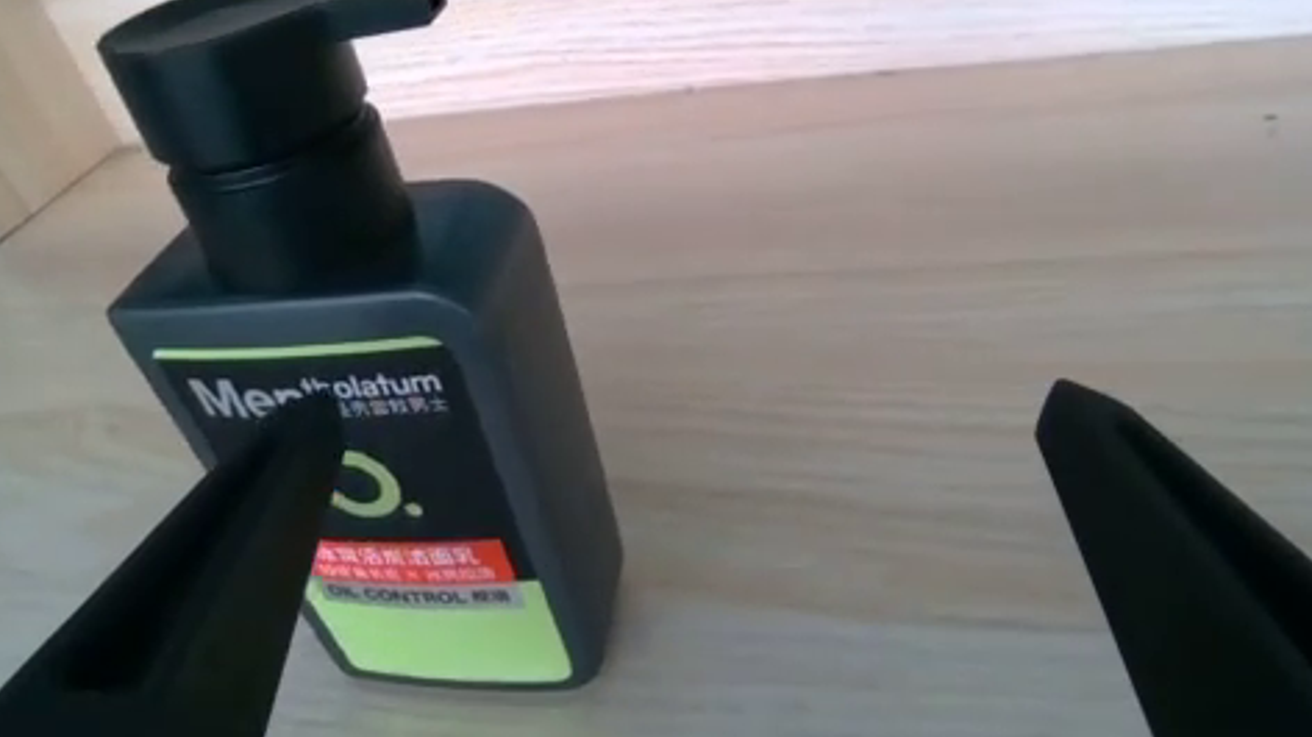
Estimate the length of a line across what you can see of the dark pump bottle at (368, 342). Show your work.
True size ≈ 6.7 cm
Edge pixels: (159, 398), (556, 293)
Size in the image = sqrt((556 - 159)^2 + (398 - 293)^2) = 411 px
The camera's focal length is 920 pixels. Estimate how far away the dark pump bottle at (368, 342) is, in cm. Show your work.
Distance = focal length * true size / size in the image = 920 * 6.7 / 411 = 15.0 cm
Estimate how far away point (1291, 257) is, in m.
0.250
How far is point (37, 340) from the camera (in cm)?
35.2
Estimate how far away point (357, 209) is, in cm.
13.0
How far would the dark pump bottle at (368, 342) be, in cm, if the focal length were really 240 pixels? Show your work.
Distance = focal length * true size / size in the image = 240 * 6.7 / 411 = 3.9 cm
